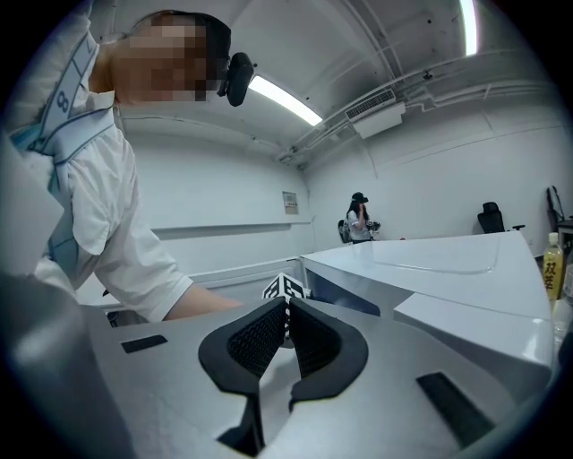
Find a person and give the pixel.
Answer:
(358, 218)

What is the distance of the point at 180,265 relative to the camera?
5.465 ft

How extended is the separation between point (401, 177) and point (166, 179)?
12.834ft

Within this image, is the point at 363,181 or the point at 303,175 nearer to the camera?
the point at 363,181

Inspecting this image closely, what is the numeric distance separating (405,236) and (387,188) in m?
0.931

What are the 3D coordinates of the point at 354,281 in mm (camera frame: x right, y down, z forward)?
(85, 63, 153)

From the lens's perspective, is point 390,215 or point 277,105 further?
point 390,215

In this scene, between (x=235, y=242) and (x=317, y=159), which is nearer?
(x=235, y=242)

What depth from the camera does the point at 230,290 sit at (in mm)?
330

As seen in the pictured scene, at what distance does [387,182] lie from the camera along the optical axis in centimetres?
212.5

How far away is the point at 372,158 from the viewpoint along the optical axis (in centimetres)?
225.4

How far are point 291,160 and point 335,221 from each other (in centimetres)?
178.7

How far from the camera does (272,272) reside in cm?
36.1

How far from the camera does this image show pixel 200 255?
188.1cm

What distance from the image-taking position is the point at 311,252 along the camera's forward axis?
336.9 cm

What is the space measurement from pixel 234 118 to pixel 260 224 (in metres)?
2.002

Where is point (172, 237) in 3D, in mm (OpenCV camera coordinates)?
(-1691, 96, 1646)

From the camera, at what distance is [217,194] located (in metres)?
2.083
